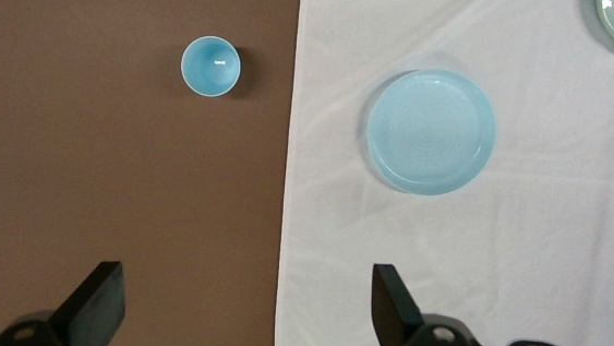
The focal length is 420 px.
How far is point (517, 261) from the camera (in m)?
0.641
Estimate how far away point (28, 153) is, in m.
0.647
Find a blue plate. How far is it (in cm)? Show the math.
Pixel: (431, 131)
Edge pixels: (365, 132), (495, 132)
Size in the image = 495 - 365 = 130 px
Real size ~ 18.8 cm
Distance = focal length * real size / size in the image = 420 * 18.8 / 130 = 60.7 cm
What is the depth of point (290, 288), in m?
0.660
